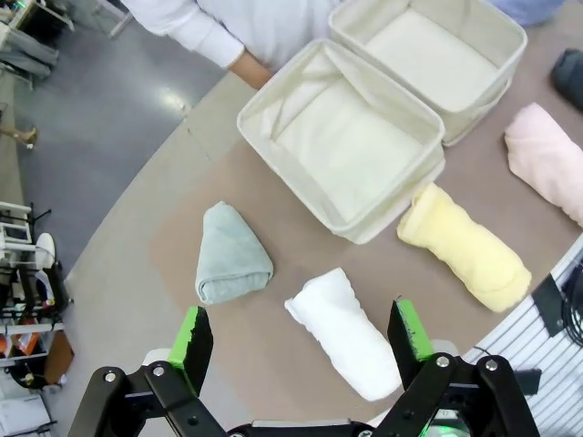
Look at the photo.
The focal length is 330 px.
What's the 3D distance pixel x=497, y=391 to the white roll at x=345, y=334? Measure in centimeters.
~41.8 cm
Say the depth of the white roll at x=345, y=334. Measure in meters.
Close to 0.473 m.
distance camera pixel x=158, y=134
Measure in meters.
It's roughly 1.974 m from the lens.
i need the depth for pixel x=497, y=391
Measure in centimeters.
Looks like 7.4 cm.
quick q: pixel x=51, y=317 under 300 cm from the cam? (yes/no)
yes
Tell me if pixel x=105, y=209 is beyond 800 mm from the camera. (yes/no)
yes
